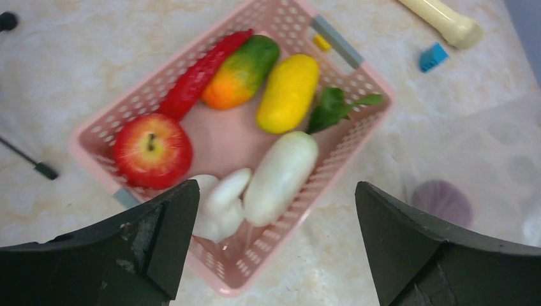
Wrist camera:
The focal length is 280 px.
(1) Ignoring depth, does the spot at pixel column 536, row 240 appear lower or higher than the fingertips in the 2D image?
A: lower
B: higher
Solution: A: lower
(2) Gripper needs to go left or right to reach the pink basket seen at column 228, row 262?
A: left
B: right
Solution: A: left
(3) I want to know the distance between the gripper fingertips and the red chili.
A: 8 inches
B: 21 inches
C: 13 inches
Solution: A: 8 inches
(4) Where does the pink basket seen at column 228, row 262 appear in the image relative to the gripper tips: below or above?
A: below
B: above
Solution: A: below
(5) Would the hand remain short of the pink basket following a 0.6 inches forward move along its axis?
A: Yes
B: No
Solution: A: Yes
